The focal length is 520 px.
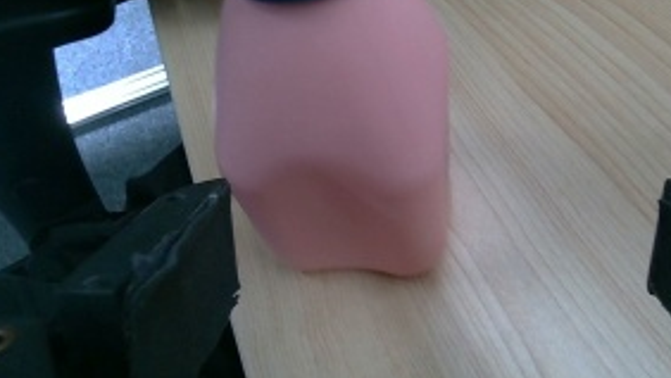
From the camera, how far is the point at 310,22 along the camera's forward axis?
11.4 cm

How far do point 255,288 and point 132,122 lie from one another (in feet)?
3.921

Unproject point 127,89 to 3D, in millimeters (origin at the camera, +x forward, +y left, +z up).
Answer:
(1309, 496, 243)

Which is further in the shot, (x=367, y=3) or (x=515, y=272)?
(x=515, y=272)

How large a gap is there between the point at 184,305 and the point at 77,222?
0.974 feet

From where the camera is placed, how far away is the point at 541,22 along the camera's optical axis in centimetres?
25.4

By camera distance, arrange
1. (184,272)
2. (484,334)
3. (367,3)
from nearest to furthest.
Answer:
(184,272), (367,3), (484,334)

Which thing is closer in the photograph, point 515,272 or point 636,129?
point 515,272

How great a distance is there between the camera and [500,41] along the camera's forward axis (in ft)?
0.827

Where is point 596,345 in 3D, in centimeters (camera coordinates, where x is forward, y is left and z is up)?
(16.3, -8.6, -5.2)

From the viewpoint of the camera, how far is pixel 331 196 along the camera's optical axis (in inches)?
5.90

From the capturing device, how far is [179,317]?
76mm

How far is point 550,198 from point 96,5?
0.902ft

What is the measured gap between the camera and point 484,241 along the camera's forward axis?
192 millimetres

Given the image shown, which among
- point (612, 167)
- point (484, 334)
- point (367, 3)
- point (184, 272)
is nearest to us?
point (184, 272)

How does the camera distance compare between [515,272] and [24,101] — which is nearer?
[515,272]

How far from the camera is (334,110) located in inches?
4.97

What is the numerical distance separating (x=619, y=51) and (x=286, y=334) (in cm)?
19.8

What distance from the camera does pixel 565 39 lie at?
0.244 metres

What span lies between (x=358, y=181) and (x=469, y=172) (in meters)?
0.085

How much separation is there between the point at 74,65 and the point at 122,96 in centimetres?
22.3

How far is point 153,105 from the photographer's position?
130.7 cm

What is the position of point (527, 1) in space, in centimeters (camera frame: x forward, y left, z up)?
(26.6, -10.3, 10.2)
